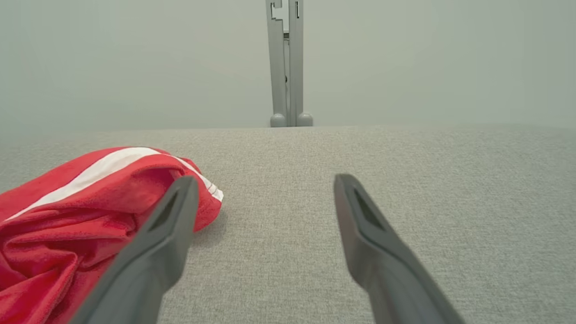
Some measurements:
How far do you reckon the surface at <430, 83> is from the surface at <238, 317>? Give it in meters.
About 0.748 meters apart.
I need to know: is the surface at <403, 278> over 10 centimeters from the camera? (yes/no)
No.
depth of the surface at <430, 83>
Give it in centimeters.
Depth: 82.6 centimeters.
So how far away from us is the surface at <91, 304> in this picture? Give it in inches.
Looks like 2.4 inches.
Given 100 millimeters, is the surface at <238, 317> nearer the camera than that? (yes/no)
No.
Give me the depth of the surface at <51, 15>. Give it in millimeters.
It's roughly 771 millimeters from the lens.
